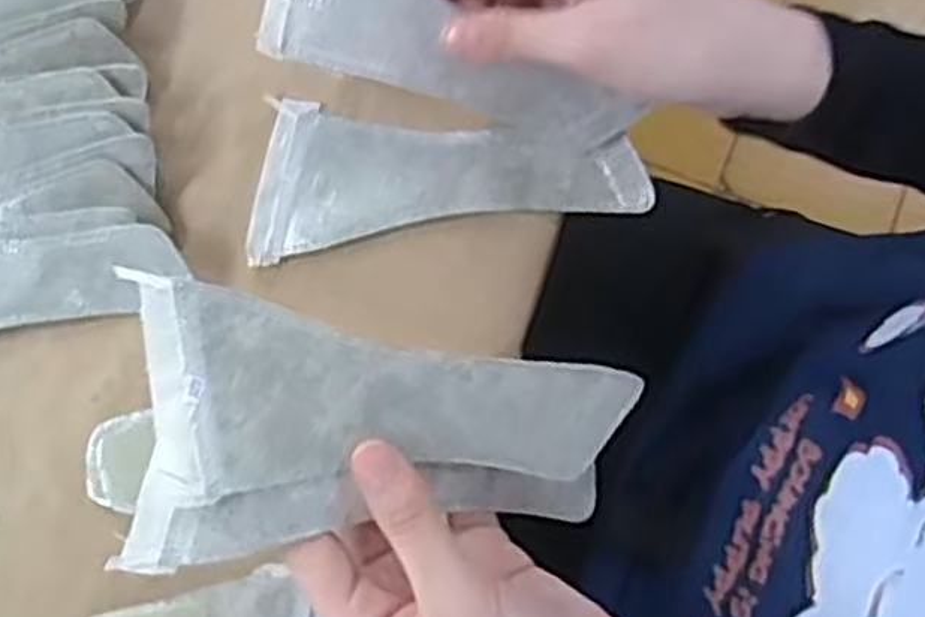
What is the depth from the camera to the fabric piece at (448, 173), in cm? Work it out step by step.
Edges: (248, 221), (643, 163)
Actual size across the line of sight: about 16.7 cm
Size in pixels = sqrt((643 - 248)^2 + (221 - 163)^2) = 399 px
Focal length: about 1030 px
Distance = focal length * actual size / size in pixels = 1030 * 16.7 / 399 = 43.1 cm
